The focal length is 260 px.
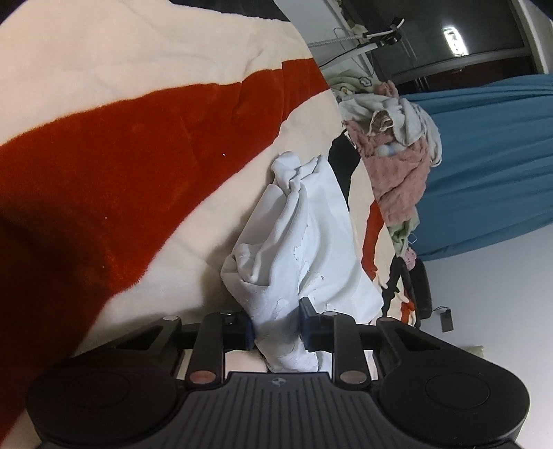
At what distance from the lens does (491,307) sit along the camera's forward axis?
1.34 metres

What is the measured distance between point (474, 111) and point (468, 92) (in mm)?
147

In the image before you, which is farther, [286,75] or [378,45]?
[378,45]

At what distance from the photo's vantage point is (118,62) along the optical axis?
96 millimetres

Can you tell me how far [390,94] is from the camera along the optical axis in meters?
1.09

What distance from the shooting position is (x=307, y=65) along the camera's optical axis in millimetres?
421

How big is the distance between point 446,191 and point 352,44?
1.24m

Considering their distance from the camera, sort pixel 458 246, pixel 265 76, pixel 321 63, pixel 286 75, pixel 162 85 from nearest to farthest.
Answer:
pixel 162 85, pixel 265 76, pixel 286 75, pixel 321 63, pixel 458 246

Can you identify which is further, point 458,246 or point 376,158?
point 458,246

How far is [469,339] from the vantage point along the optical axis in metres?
1.30

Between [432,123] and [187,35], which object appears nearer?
[187,35]

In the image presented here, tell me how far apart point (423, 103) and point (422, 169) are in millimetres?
561

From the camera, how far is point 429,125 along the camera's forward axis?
1169 millimetres

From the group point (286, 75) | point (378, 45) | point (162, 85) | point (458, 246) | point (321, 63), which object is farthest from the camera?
point (458, 246)

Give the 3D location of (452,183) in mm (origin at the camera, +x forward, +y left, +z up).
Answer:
(1553, -1303, 425)

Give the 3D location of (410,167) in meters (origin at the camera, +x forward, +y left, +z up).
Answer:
(1.094, -0.644, 0.359)

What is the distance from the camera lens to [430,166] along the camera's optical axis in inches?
47.84

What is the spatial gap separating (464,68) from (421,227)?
1345 mm

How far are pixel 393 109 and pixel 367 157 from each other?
298mm

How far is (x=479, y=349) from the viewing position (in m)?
1.15

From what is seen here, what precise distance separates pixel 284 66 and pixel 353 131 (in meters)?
0.94

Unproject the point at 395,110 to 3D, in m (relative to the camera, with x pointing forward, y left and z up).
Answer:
(1.053, -0.583, 0.647)

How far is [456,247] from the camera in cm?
186.3
